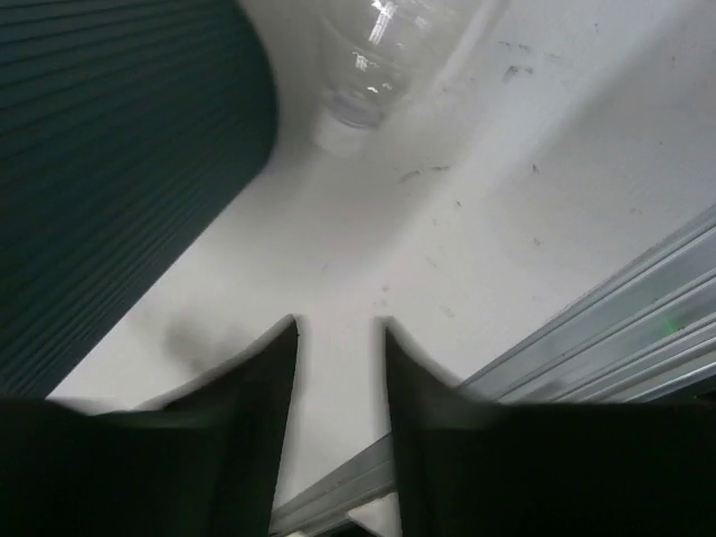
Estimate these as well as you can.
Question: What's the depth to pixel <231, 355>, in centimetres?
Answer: Pixel <231, 355> sits about 50.3 cm away.

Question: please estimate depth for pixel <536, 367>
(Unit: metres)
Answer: Looks like 0.359 m.

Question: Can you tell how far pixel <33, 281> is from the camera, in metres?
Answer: Depth: 0.139 m.

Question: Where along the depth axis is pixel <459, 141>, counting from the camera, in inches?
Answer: It's roughly 10.1 in from the lens.

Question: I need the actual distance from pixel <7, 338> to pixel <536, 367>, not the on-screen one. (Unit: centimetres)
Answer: 34.5 cm

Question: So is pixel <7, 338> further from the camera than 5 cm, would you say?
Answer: yes

